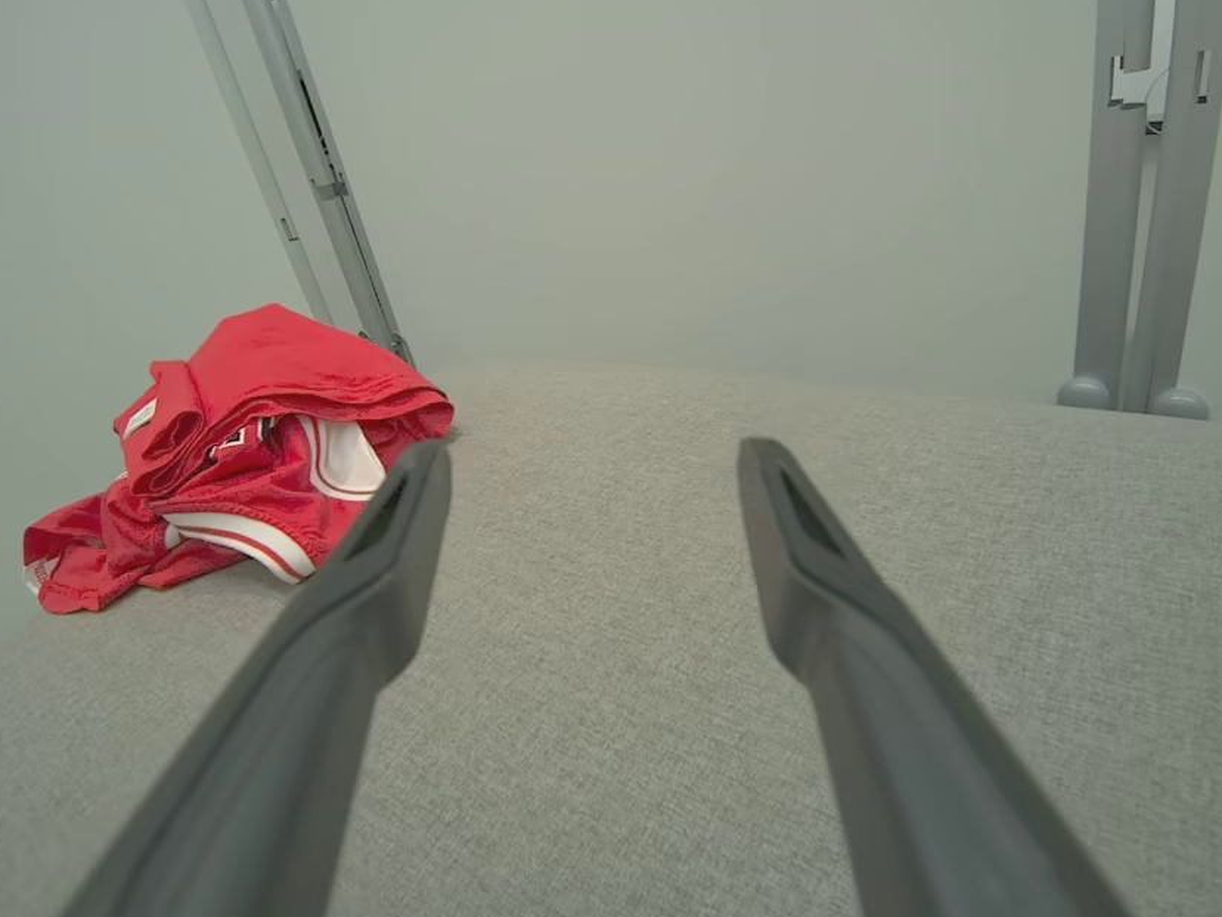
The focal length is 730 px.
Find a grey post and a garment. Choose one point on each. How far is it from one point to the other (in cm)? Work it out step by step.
Grey post: pixel (1109, 188), depth ≈ 56.9 cm
Garment: pixel (269, 427), depth ≈ 41.9 cm
Offset across the image ≈ 63.1 cm
Depth offset = 56.9 − 41.9 = 15.0 cm
Distance = √(offset across the image² + depth offset²) = √(63.1² + 15.0²) = 64.9 cm
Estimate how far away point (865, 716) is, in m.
0.069
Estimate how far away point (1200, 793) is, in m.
0.192
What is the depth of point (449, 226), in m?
1.058
